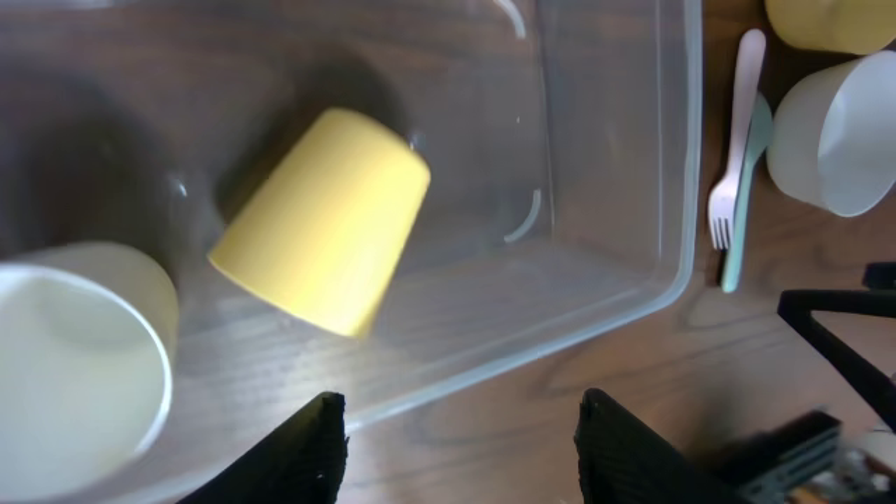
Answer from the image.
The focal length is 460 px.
In a top-bottom mirrored copy of this photo, which side shows the yellow cup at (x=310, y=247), left or right?

left

Is the left half of the image free of the yellow cup?

no

